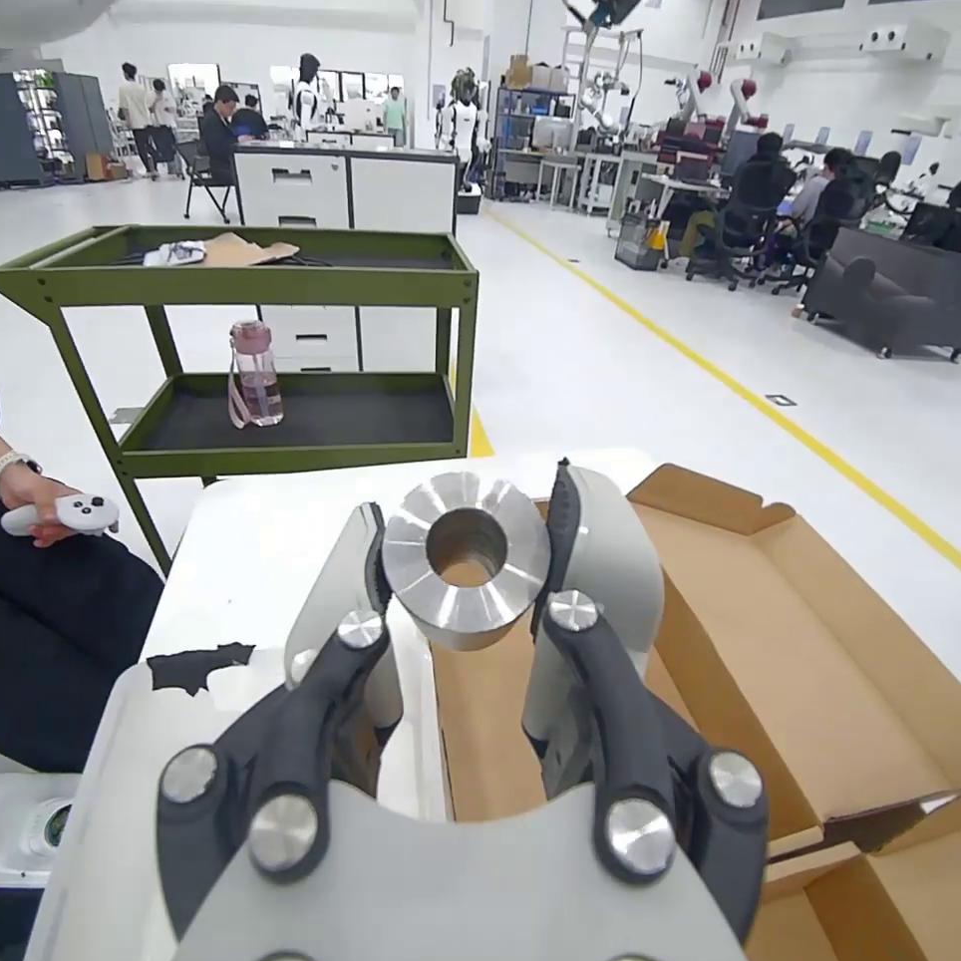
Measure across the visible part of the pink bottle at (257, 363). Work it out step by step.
True span ≈ 22.3 cm
Edge pixels: (257, 320), (257, 425)
Span in pixels = 425 - 320 = 105 px
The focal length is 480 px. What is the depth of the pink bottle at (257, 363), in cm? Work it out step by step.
Depth = focal length * true span / span in pixels = 480 * 22.3 / 105 = 101.9 cm
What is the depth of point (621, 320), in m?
2.765
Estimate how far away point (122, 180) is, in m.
4.842
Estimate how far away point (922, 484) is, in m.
1.636
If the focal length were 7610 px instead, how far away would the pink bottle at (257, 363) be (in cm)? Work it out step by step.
Depth = focal length * true span / span in pixels = 7610 * 22.3 / 105 = 1616.2 cm
